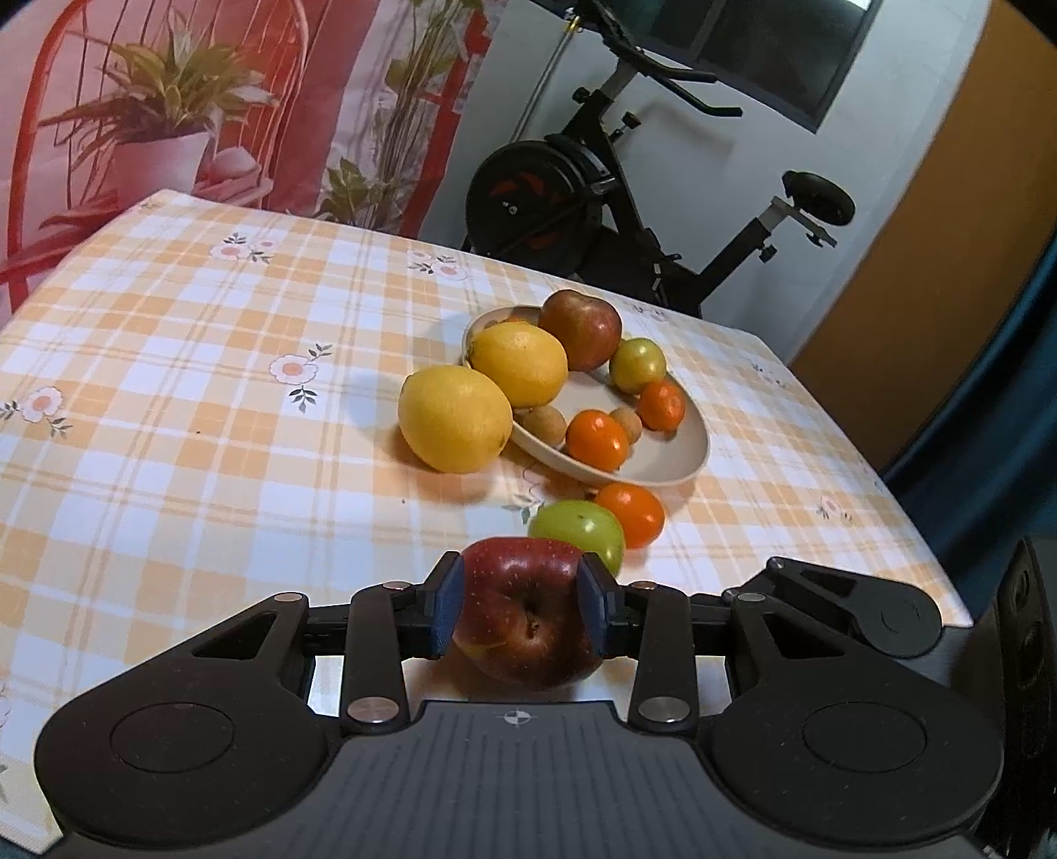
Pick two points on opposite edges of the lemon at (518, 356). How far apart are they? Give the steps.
Real span ≈ 6.0 cm
Opposite edges: (488, 327), (557, 394)
Span in the image = sqrt((557 - 488)^2 + (394 - 327)^2) = 96 px
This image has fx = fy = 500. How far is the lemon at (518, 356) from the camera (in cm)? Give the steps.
Distance from the camera = focal length * real span / span in the image = 500 * 6.0 / 96 = 31.2 cm
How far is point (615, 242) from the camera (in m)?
1.297
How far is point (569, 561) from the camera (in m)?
0.148
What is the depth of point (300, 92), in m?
0.520
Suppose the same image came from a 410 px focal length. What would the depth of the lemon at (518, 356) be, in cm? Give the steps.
Distance from the camera = focal length * real span / span in the image = 410 * 6.0 / 96 = 25.6 cm
